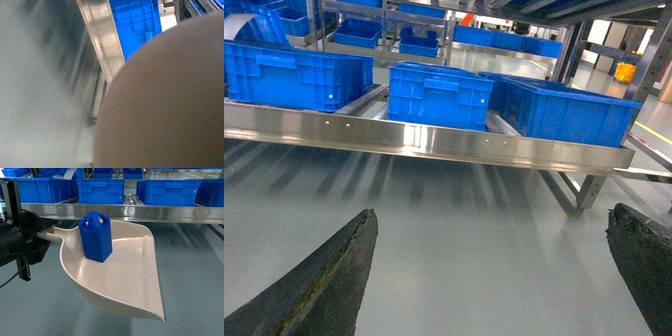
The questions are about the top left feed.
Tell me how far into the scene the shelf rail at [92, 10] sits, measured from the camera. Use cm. Approx. 76.1 cm
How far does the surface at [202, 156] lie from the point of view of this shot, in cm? Approx. 6.2 cm
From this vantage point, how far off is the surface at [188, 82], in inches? Approx. 2.8 in
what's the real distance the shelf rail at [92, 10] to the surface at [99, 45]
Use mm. Approx. 142 mm
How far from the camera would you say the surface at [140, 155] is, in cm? Approx. 7.1 cm
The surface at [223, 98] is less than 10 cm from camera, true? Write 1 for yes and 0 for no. 1
